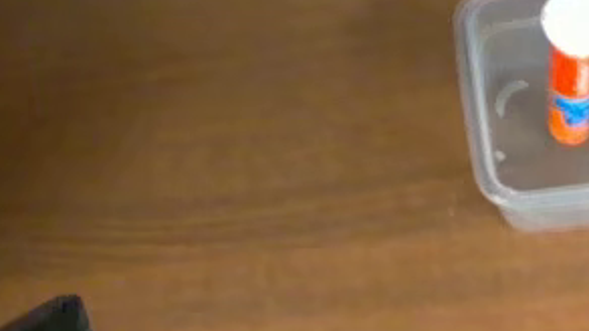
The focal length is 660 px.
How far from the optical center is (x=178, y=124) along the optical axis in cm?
52.3

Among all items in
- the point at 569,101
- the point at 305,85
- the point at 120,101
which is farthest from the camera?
the point at 120,101

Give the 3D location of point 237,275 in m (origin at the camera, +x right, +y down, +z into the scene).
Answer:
(-0.036, 0.073, 0.465)

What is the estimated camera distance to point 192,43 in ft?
1.793

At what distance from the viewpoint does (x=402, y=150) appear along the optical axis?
0.458 metres

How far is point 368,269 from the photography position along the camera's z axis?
0.437 metres

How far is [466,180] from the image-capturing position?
435mm

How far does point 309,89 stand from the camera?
1.632ft

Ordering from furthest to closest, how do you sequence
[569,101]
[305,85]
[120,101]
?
[120,101], [305,85], [569,101]

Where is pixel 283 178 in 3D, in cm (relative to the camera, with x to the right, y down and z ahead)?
(-0.6, 0.9, 48.0)

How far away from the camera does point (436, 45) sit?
1.563 feet

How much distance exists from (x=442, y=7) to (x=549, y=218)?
19.5cm

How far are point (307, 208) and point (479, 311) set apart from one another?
136 millimetres

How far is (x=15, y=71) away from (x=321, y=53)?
0.265 m

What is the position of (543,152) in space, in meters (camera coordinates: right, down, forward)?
(0.168, -0.008, 0.423)

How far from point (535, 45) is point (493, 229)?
12.4 cm

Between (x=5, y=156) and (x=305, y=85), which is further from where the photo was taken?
(x=5, y=156)

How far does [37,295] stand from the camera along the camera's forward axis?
509mm

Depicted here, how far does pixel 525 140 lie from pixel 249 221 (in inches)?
7.85

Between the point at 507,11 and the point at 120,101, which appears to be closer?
the point at 507,11

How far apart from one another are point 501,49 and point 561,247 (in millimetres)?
132

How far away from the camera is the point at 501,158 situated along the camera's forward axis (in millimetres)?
431
